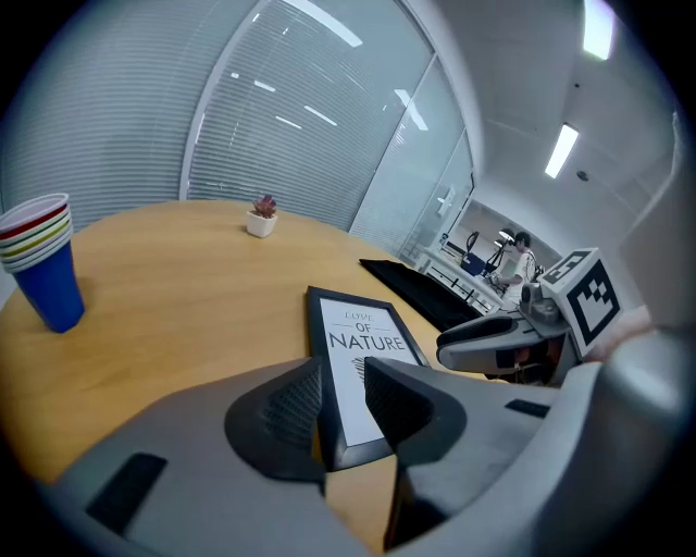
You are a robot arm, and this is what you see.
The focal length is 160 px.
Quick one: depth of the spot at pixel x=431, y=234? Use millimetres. It's 2629 millimetres away.
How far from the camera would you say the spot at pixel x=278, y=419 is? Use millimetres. Roughly 62 millimetres.
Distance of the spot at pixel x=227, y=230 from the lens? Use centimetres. The camera is 29.5 centimetres from the spot at pixel x=227, y=230.
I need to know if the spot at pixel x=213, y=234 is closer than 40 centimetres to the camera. Yes.
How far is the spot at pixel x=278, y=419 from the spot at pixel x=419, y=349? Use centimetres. roughly 20.1 centimetres
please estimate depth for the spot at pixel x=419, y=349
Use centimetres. 20.9 centimetres.
